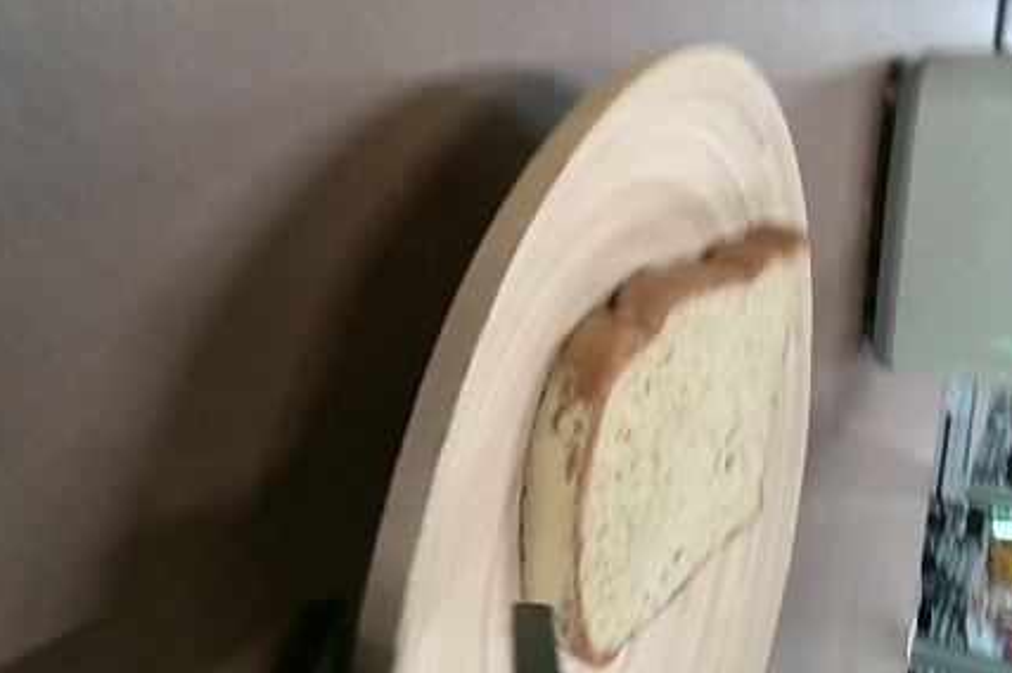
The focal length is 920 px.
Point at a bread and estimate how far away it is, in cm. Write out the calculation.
Pixel: (660, 394)
Endpoints: (608, 660), (686, 263)
Size in pixels = √((686 − 608)² + (660 − 263)²) = 405 px
Real size ≈ 11.9 cm
Depth = focal length × real size ÷ size in pixels = 920 × 11.9 ÷ 405 = 27.0 cm
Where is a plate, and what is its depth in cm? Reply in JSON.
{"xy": [676, 157], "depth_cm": 25.7}
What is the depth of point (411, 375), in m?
0.22
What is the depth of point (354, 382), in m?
0.21
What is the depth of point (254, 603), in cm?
18.9
